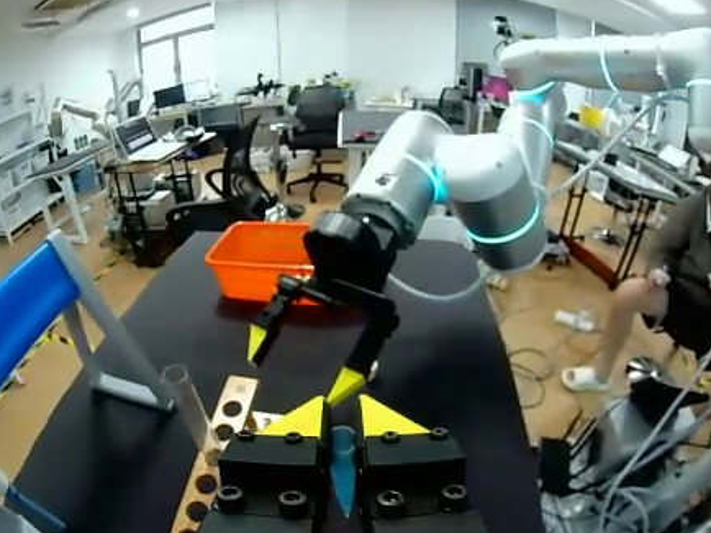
The camera sees the surface at (133, 63) at a depth of 15.1 feet.
In this image, the depth of the surface at (215, 294) is roughly 2.1 feet.
Of the two, the surface at (511, 22) and the surface at (318, 173), the one nearest the camera is the surface at (318, 173).
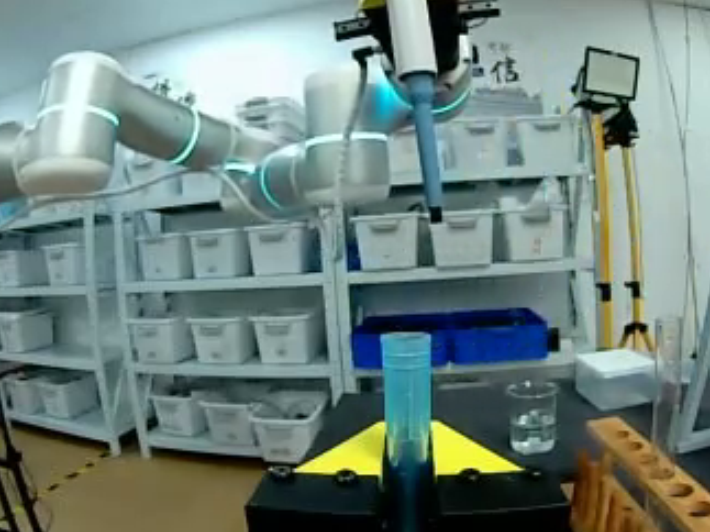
The camera sees the surface at (124, 429) at a depth of 7.8 feet.
In this image, the depth of the surface at (174, 209) is roughly 7.9 feet.
Of the two, the surface at (447, 157) and the surface at (590, 392), the one nearest the camera is the surface at (590, 392).
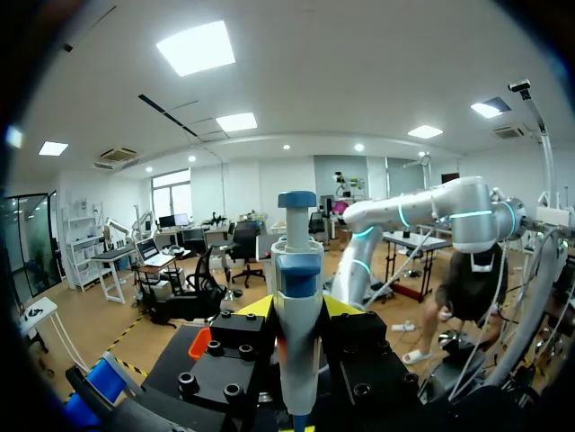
The camera sees the surface at (359, 127) at a depth of 10.9 feet.
In this image, the depth of the surface at (340, 180) is roughly 7.3 feet.
Of the two, the surface at (437, 274) and the surface at (297, 172), the one nearest the camera is the surface at (437, 274).
